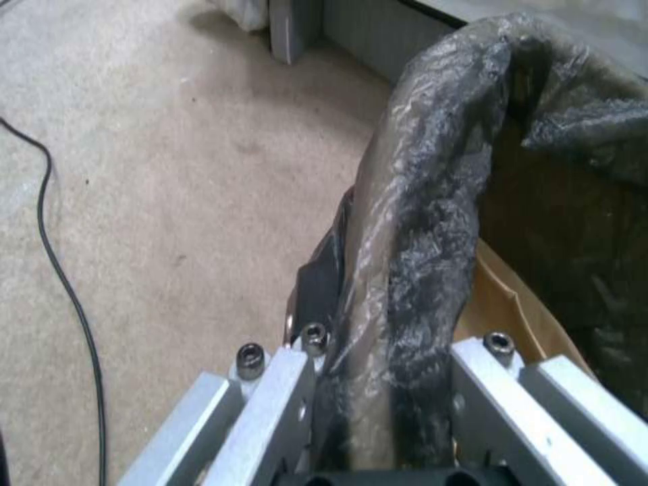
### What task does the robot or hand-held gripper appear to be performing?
The gripper appears to be positioned at the rim of a lined bin, possibly to grasp the liner or to drop something inside.

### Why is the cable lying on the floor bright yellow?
It is not yellow; the cable is black.

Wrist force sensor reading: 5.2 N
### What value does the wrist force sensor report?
The wrist force sensor reports 5.2 N.

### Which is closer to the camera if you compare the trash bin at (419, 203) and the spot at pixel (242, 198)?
the trash bin at (419, 203)

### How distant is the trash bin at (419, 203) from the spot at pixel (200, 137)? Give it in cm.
55.5 centimetres

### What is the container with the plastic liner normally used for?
Holding rubbish for disposal

